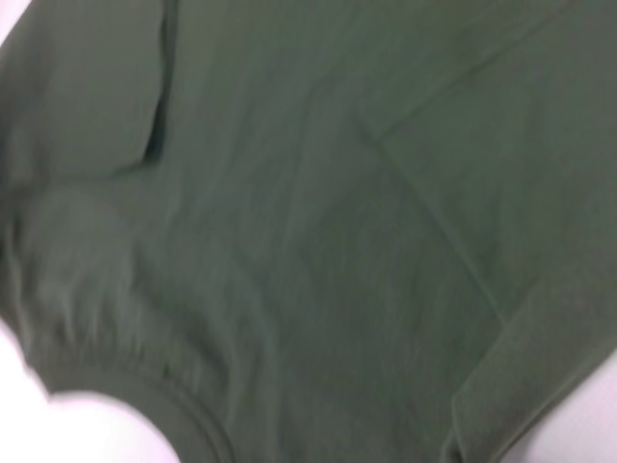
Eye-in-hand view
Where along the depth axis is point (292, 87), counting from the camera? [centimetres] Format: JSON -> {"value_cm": 30.0}
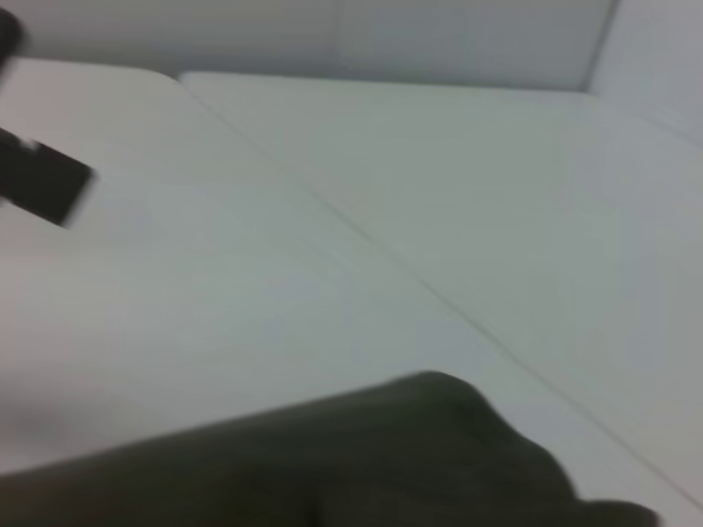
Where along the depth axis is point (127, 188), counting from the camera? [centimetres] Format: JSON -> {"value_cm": 53.6}
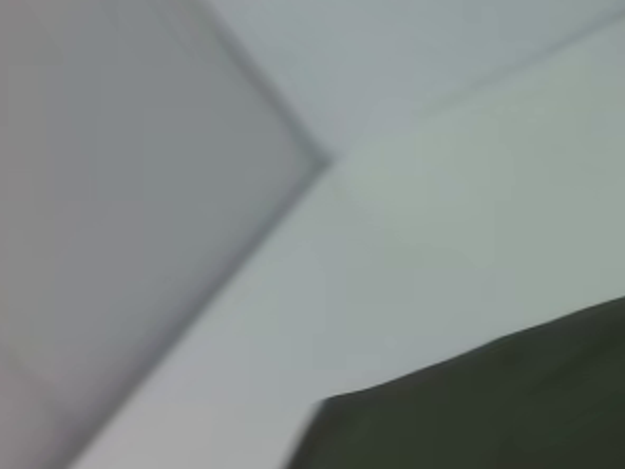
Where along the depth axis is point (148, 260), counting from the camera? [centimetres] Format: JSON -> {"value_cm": 114.9}
